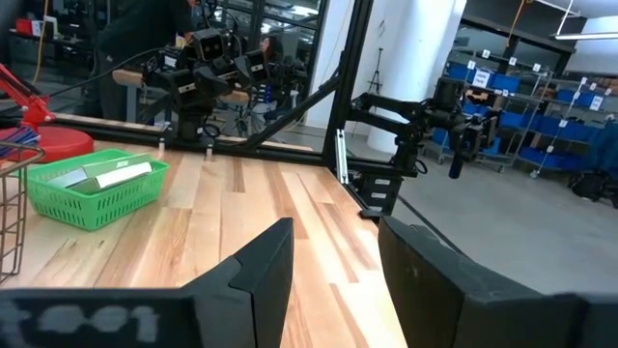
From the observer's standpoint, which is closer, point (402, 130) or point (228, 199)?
point (228, 199)

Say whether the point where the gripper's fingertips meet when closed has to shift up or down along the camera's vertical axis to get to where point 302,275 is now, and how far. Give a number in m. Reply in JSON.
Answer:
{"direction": "down", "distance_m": 0.103}

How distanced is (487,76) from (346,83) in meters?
3.878

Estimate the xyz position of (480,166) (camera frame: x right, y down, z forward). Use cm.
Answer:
(250.8, -15.1, 461.5)

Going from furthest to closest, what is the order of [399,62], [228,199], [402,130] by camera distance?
[399,62]
[402,130]
[228,199]

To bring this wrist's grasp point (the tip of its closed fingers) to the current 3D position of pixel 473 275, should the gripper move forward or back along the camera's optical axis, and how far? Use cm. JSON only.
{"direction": "back", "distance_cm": 4.4}

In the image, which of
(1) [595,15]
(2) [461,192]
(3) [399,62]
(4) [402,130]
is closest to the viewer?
(4) [402,130]

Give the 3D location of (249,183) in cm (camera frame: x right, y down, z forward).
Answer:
(-12.5, 1.3, 63.3)

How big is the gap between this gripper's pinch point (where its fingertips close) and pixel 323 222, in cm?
42.8

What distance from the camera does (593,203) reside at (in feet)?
12.807

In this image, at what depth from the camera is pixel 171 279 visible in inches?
13.30

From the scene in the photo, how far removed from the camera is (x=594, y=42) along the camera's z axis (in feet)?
13.111

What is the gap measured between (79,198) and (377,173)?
2.191 feet

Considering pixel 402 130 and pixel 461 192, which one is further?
pixel 461 192

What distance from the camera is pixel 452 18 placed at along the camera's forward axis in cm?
352.3

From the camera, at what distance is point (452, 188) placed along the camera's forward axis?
3.330 m

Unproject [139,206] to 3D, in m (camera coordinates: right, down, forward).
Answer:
(-0.254, 0.043, 0.459)

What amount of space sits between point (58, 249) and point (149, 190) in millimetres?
142

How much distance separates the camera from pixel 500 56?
4086 millimetres

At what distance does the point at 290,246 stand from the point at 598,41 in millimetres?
5631

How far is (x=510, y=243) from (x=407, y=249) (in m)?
2.723

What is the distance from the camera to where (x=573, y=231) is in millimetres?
2801

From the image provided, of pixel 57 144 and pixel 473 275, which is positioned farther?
pixel 57 144

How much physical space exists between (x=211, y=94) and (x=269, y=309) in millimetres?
566

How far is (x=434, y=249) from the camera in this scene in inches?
3.09

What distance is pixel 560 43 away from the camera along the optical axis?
4118 millimetres

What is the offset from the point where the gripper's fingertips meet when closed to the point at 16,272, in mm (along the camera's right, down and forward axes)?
(-302, 75, 198)
